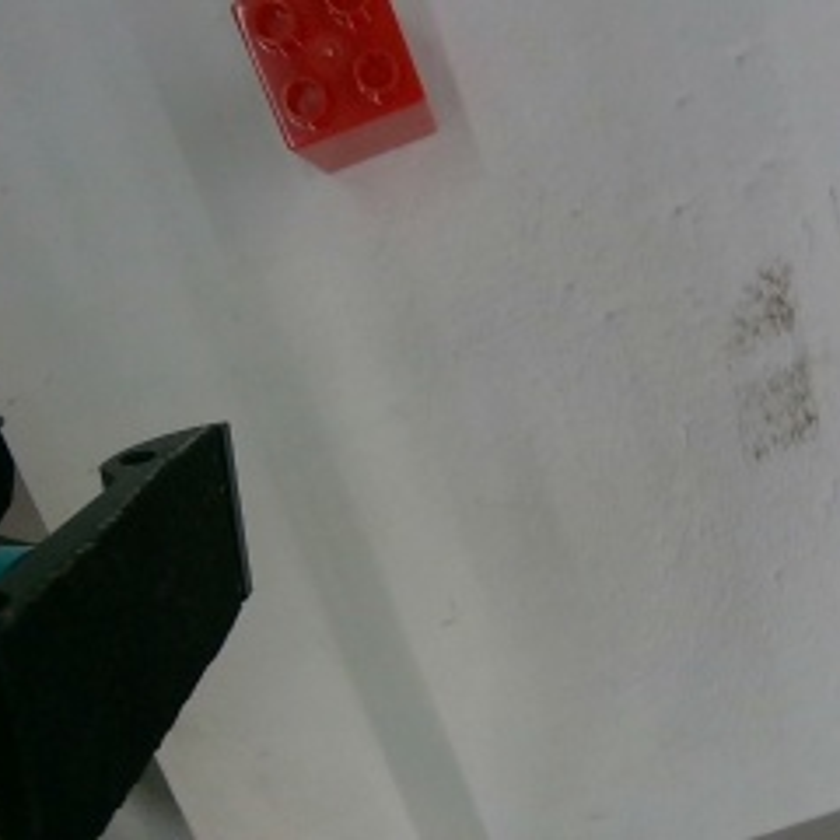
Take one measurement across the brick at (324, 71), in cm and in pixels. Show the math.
True span ≈ 3.1 cm
Opposite edges: (267, 94), (404, 39)
Apparent span = sqrt((404 - 267)^2 + (94 - 39)^2) = 148 px
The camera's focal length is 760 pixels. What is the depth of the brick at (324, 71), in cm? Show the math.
Distance = focal length * true span / apparent span = 760 * 3.1 / 148 = 15.9 cm
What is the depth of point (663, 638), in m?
0.23
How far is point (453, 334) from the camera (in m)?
0.21
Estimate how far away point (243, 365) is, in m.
0.21
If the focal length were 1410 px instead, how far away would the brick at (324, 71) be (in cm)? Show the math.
Distance = focal length * true span / apparent span = 1410 * 3.1 / 148 = 29.5 cm
